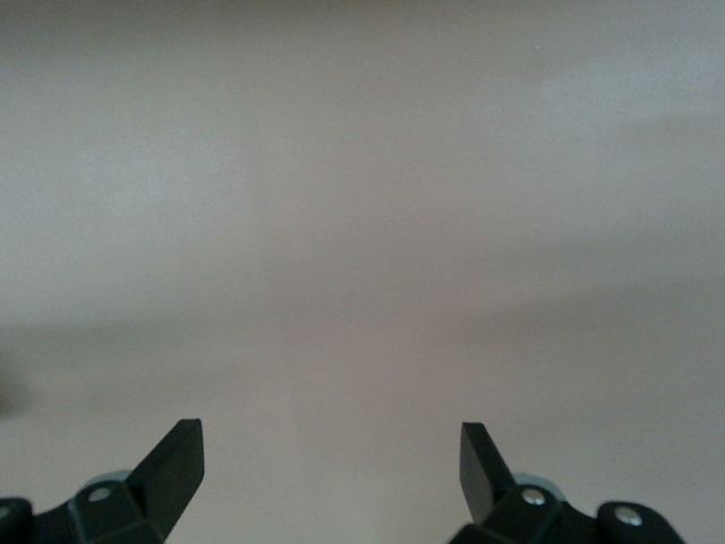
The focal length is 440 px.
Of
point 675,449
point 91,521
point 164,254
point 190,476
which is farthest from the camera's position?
point 675,449

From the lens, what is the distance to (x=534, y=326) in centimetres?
55.6

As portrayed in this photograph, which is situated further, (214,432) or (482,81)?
(214,432)

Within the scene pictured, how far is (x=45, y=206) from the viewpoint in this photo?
0.537 m

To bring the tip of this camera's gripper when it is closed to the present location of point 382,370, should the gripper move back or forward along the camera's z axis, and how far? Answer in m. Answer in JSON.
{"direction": "forward", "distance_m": 0.405}

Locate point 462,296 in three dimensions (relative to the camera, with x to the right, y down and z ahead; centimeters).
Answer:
(12.2, 2.8, 55.1)

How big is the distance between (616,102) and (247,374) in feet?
1.842

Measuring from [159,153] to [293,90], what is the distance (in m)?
0.180

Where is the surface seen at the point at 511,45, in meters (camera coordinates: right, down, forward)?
(0.168, -0.261, 0.499)

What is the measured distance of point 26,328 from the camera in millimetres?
565

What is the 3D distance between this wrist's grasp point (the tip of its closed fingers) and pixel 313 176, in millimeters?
407

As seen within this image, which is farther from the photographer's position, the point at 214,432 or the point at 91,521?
the point at 214,432

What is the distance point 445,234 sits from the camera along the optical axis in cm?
53.7

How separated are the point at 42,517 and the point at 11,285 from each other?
0.587 m

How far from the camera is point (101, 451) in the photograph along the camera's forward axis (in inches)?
23.42

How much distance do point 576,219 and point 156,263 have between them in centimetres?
52.2

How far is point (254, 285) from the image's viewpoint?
1.809 feet

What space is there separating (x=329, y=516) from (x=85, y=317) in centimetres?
42.2

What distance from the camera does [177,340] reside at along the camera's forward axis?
22.26 inches

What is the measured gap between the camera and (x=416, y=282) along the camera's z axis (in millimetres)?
548

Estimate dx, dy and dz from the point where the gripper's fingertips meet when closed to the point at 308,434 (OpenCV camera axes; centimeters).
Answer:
(-6.5, 15.6, 42.2)

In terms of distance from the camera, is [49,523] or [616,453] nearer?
[49,523]

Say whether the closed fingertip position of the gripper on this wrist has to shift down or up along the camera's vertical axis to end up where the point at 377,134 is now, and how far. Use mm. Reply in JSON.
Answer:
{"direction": "up", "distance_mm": 225}

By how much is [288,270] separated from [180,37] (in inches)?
11.66

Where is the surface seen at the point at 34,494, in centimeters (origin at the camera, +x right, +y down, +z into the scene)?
(-46.2, 30.8, 60.8)

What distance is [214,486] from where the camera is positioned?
0.602m

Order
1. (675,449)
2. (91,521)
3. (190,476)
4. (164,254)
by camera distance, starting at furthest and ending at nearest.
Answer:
(675,449), (164,254), (190,476), (91,521)
